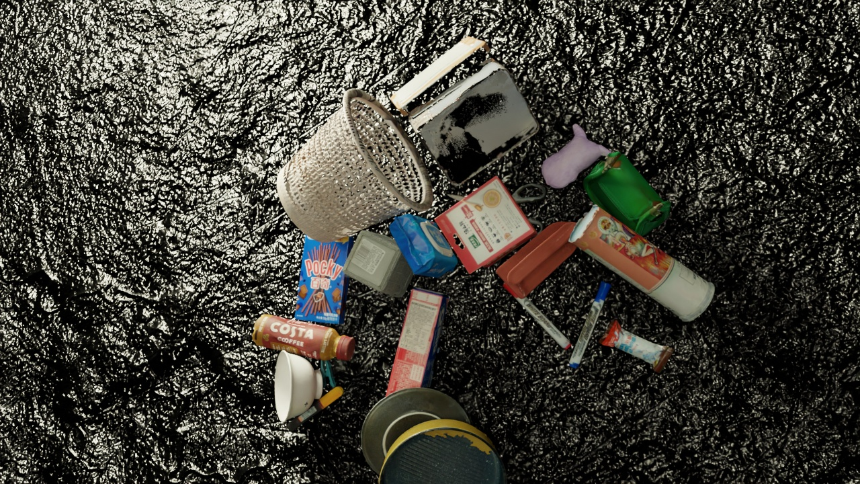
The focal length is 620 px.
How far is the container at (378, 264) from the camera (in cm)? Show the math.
Edge pixels: (350, 250), (412, 277)
Real size parallel to the image plane: about 11.2 cm
Size in the image = sqrt((412 - 350)^2 + (277 - 250)^2) = 68 px
Depth = focal length * real size / size in the image = 620 * 11.2 / 68 = 102.1 cm
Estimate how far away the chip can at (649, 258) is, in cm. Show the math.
Edge pixels: (577, 221), (706, 309)
Real size parallel to the image plane: about 23.5 cm
Size in the image = sqrt((706 - 577)^2 + (309 - 221)^2) = 156 px
Depth = focal length * real size / size in the image = 620 * 23.5 / 156 = 93.4 cm
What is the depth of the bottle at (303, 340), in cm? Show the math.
Edge pixels: (253, 327), (354, 349)
Real size parallel to the image plane: about 17.9 cm
Size in the image = sqrt((354 - 253)^2 + (349 - 327)^2) = 103 px
Depth = focal length * real size / size in the image = 620 * 17.9 / 103 = 107.7 cm
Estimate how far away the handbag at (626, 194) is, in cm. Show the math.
Edge pixels: (597, 163), (657, 227)
Real size parallel to the image plane: about 13.5 cm
Size in the image = sqrt((657 - 597)^2 + (227 - 163)^2) = 88 px
Depth = focal length * real size / size in the image = 620 * 13.5 / 88 = 95.1 cm
